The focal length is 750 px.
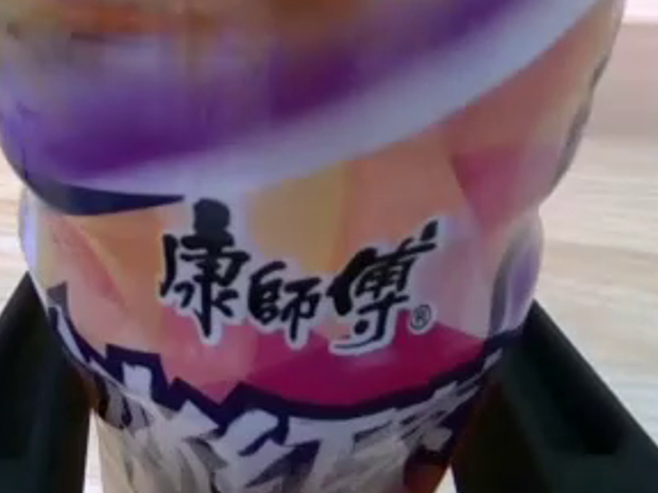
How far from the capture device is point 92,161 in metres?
0.064

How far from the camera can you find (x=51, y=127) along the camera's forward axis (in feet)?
0.208

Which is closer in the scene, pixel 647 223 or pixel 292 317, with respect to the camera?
pixel 292 317

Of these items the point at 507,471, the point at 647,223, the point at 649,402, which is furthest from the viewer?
the point at 647,223

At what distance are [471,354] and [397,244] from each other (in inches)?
0.79

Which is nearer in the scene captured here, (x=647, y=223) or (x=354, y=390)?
(x=354, y=390)

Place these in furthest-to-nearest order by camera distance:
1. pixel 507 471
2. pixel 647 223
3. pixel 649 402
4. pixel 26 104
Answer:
pixel 647 223 > pixel 649 402 > pixel 507 471 > pixel 26 104

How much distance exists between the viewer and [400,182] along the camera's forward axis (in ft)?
0.213

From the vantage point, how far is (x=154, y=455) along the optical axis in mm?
86

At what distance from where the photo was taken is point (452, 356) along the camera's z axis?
0.269 feet

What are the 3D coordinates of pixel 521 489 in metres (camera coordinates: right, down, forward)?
(0.020, 0.026, 0.085)

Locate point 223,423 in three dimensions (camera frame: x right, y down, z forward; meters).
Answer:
(-0.011, 0.019, 0.079)

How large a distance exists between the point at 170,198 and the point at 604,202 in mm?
281

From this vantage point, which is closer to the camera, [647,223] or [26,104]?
[26,104]

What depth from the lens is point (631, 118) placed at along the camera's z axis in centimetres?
36.7

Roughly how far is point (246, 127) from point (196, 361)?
0.086ft

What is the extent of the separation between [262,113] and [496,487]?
2.22 inches

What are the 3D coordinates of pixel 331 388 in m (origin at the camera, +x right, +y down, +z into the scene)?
(0.000, 0.015, 0.078)

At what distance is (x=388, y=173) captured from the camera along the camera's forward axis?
64 mm

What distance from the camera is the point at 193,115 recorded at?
0.197 ft

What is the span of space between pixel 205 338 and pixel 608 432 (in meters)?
0.045

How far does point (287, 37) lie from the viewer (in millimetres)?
56

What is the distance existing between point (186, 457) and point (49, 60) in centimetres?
4.7
